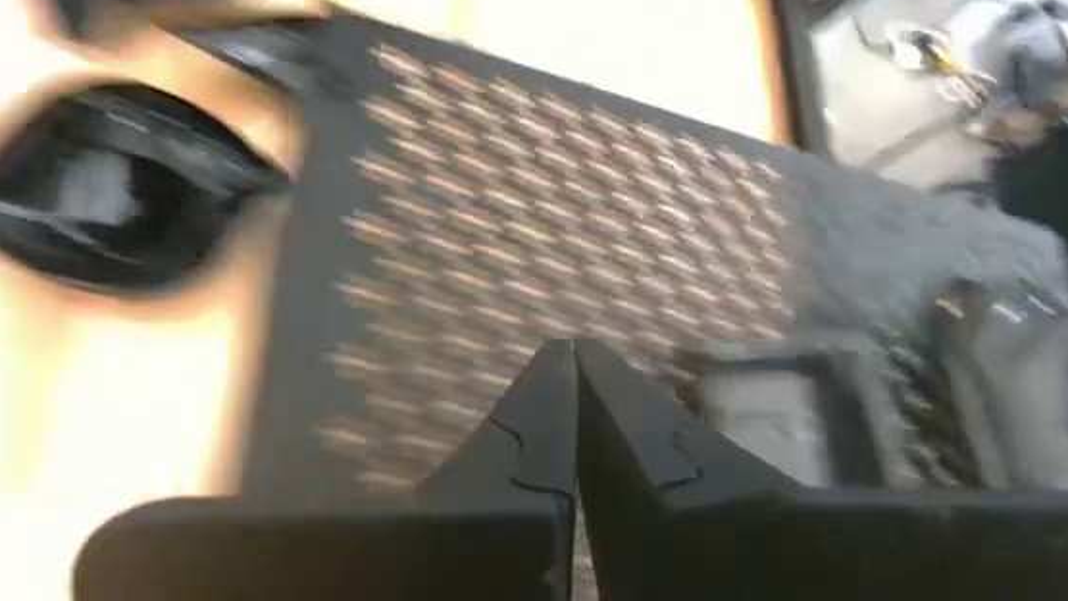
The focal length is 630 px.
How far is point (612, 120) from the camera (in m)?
0.19
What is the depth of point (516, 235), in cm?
16.2
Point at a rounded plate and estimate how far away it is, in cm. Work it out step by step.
Location: (97, 197)
Opposite edges: (32, 269), (197, 107)
Size in pixels = √((197 - 32)² + (269 - 107)²) = 231 px
Physical size ≈ 8.3 cm
Depth = focal length × physical size / size in pixels = 630 × 8.3 / 231 = 22.6 cm
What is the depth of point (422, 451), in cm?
13.7
